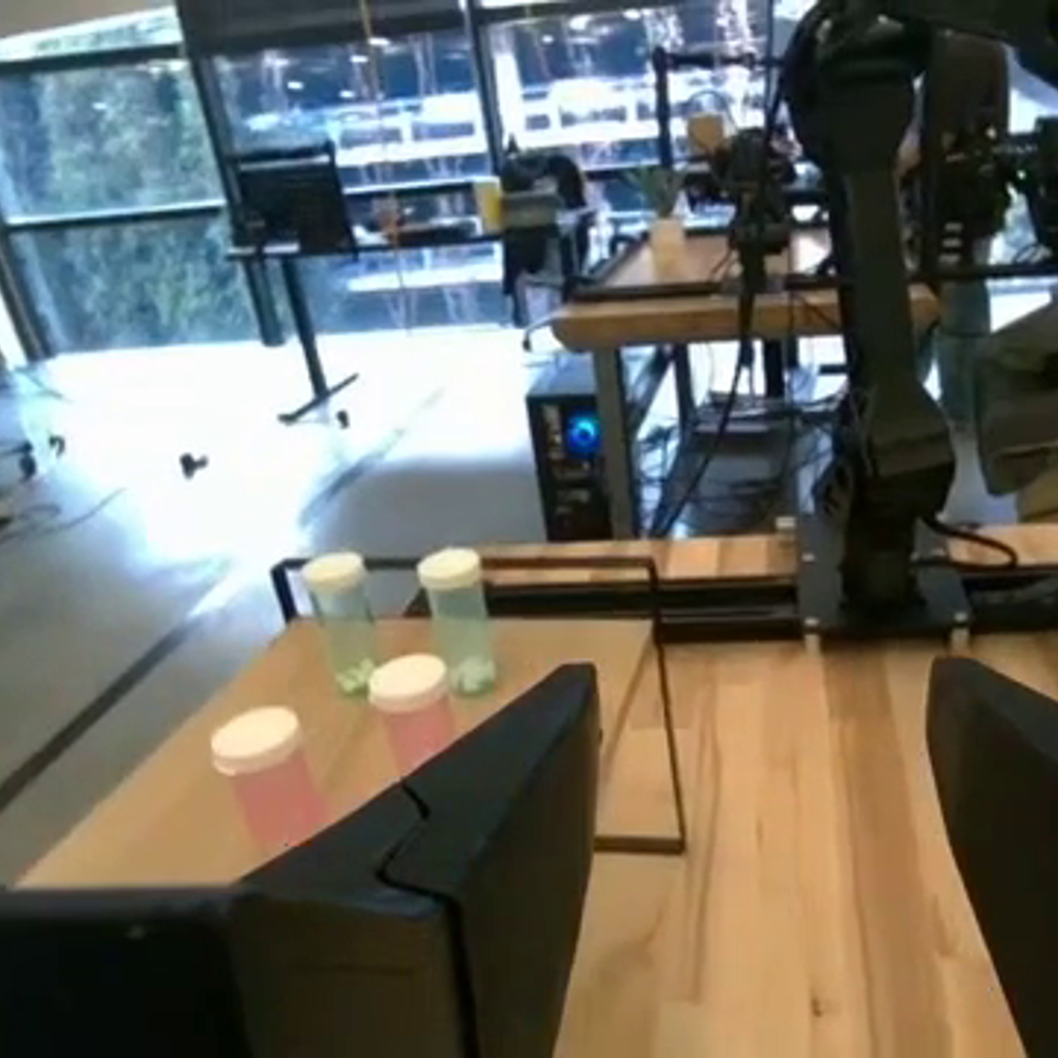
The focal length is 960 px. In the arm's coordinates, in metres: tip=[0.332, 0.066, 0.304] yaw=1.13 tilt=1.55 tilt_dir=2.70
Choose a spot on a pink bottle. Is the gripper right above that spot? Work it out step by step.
Pink bottle: pixel (257, 739)
Where the gripper would land: below the image
Gap right in the image ≈ -0.152 m
Gap up in the image ≈ 0.164 m
Image right, in the arm's axes = (cos(yaw), sin(yaw)) = (cos(1.13), sin(1.13)) = (0.427, 0.904)
Image up, in the arm's axes = (-sin(yaw), cos(yaw)) = (-0.904, 0.427)
Move = gap right × image right + gap up × image up = -0.152 × (0.427, 0.904) + 0.164 × (-0.904, 0.427) = (-0.213, -0.067) m
Target = tip + move = (0.332, 0.066) + (-0.213, -0.067) = (0.119, -0.001) m
Length of the move = √((-0.213)² + (-0.067)²) = 0.223 m
Lined up (within 0.02 m)? 0.223 ≥ 0.02, so no
